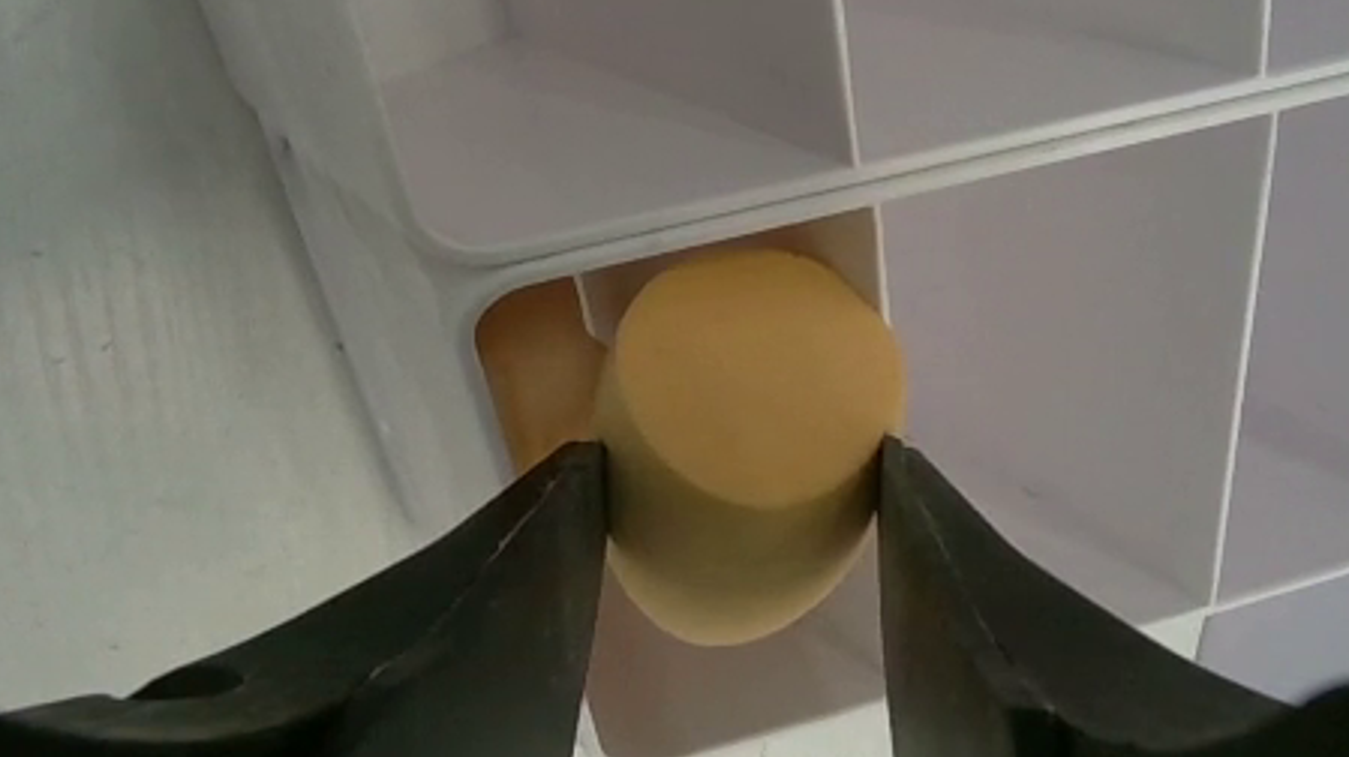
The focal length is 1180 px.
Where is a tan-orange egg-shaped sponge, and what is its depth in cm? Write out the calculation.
Position in the image: (749, 386)
Endpoints: (680, 635), (794, 255)
Size in pixels = sqrt((794 - 680)^2 + (635 - 255)^2) = 397 px
Actual size: about 5.0 cm
Depth = focal length * actual size / size in pixels = 1180 * 5.0 / 397 = 14.9 cm
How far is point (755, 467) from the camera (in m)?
0.135
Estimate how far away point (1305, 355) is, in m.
0.208
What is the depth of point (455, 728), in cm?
8.0
